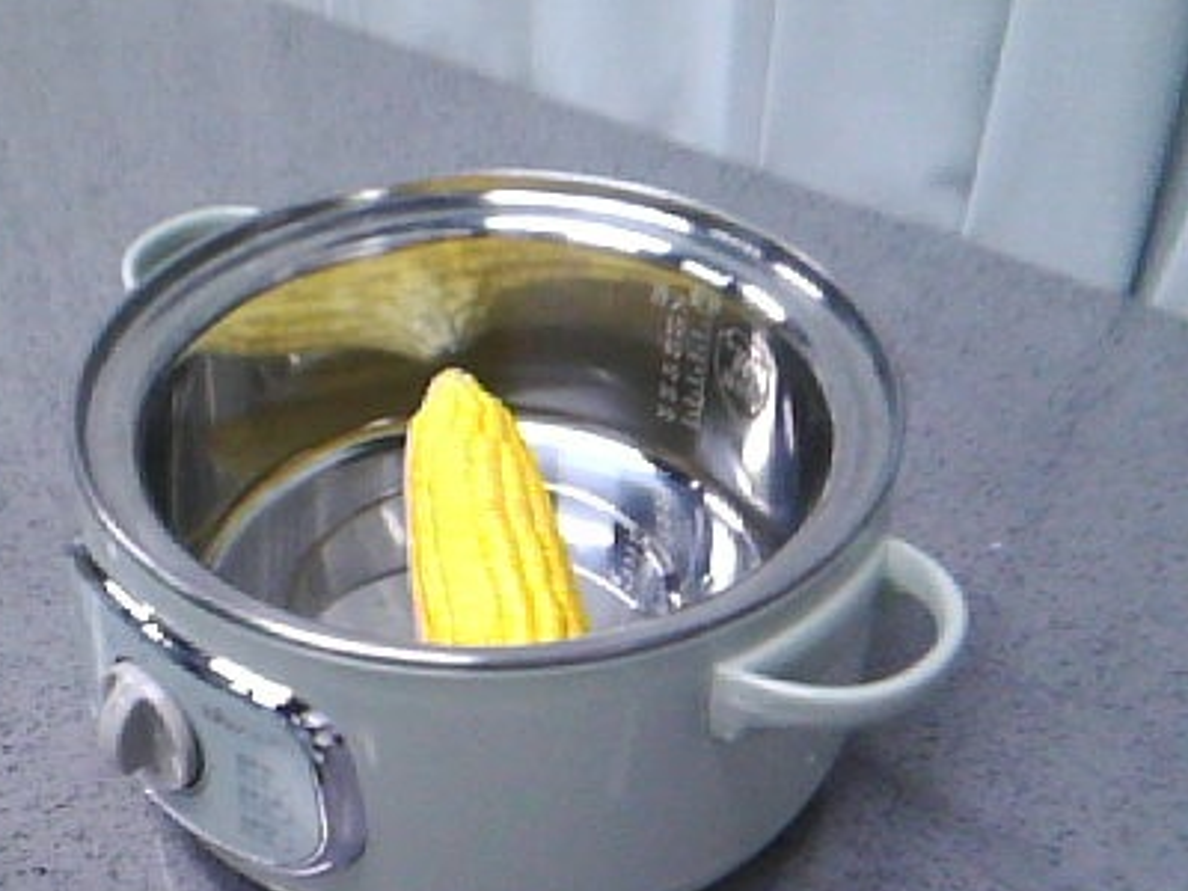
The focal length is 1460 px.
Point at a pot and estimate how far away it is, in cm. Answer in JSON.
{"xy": [521, 776], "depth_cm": 36.3}
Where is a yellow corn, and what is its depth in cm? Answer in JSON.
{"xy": [482, 527], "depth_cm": 43.9}
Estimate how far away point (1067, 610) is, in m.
0.539
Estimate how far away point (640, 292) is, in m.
0.489
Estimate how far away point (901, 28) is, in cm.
67.5
